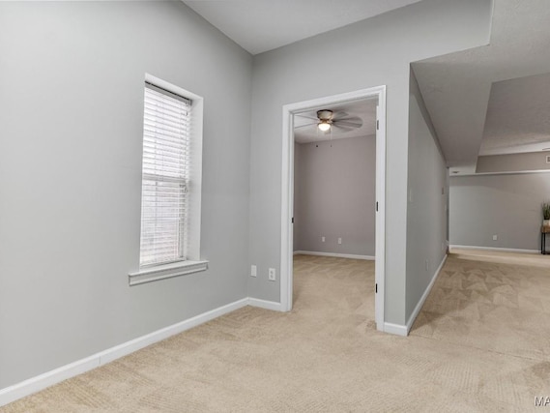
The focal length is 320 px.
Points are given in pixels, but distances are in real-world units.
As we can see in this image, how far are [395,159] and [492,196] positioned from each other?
307 inches

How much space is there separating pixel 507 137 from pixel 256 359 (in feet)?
22.1

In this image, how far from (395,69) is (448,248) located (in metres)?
6.58

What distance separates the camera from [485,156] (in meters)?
8.29

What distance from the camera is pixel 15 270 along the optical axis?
169 cm

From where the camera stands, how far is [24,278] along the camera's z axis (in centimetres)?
172

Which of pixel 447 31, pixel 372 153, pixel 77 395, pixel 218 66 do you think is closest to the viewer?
pixel 77 395

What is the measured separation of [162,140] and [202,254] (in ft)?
3.29

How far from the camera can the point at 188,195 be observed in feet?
9.07

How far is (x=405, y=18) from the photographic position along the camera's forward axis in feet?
8.32

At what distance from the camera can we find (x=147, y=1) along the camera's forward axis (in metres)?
2.32

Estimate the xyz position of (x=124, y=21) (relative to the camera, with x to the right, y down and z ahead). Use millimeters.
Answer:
(-1005, -1234, 2170)

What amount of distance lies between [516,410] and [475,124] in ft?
12.5

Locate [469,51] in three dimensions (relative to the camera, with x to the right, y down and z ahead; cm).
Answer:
(146, -116, 234)

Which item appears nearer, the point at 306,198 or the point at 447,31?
the point at 447,31

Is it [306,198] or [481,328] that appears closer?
[481,328]

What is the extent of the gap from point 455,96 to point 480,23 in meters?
1.11

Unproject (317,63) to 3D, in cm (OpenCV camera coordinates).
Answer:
(40, -133, 296)

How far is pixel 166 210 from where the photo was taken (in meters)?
2.61

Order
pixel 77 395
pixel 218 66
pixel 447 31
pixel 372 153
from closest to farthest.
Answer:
pixel 77 395 → pixel 447 31 → pixel 218 66 → pixel 372 153

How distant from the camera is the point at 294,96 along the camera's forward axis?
10.1 feet

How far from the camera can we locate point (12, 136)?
5.47 feet

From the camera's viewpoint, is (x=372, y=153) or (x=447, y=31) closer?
(x=447, y=31)
